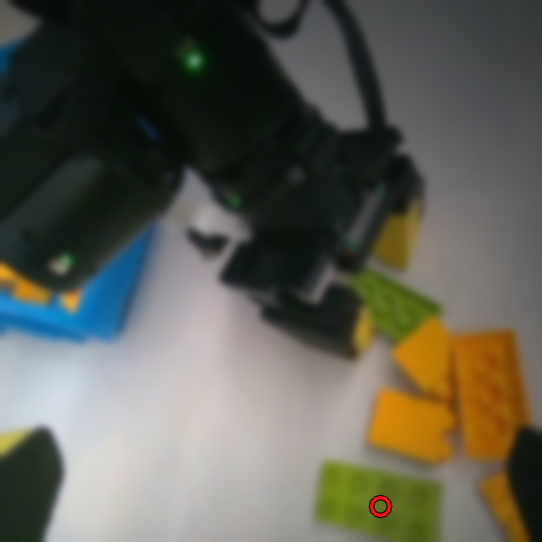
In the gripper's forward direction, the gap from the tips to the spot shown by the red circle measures 9.5 centimetres.
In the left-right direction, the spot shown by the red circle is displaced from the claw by 5.3 centimetres to the right.
